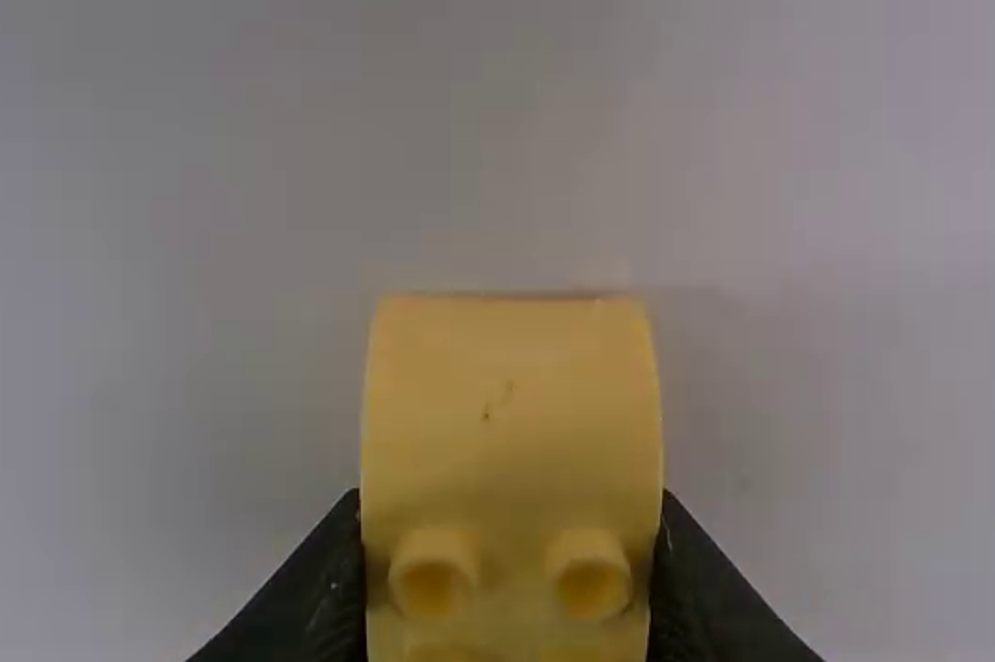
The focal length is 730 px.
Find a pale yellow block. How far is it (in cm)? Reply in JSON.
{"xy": [511, 455], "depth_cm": 7.6}
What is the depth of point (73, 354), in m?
0.095
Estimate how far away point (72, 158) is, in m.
0.087
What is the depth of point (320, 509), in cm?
10.3
